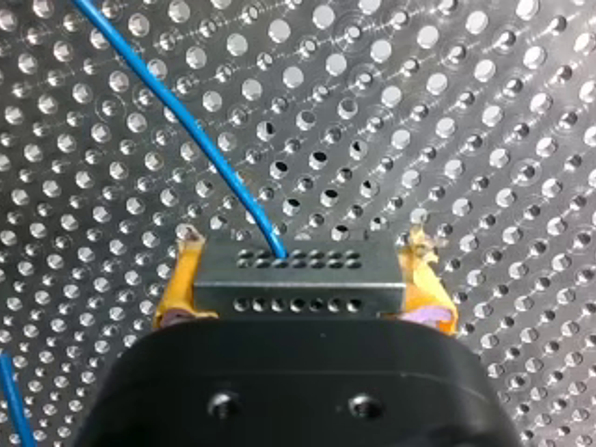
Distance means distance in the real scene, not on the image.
> How far off is point (58, 414) from point (457, 120)?
0.311 metres
> Please identify which of point (254, 298) and point (166, 230) is nearest the camera.
point (254, 298)
> Along the viewing direction, how far away is point (457, 120)?
0.251 metres
